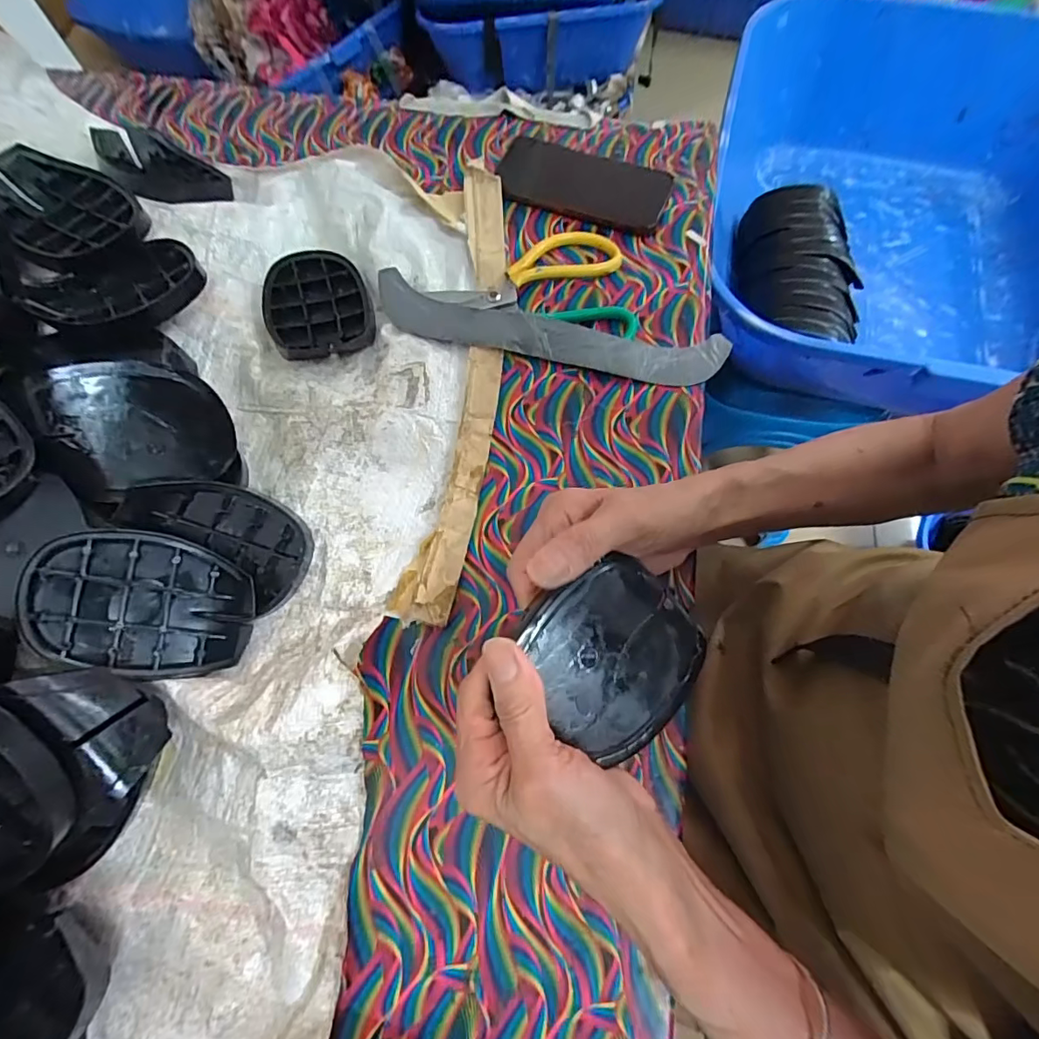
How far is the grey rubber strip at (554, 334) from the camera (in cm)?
41.0
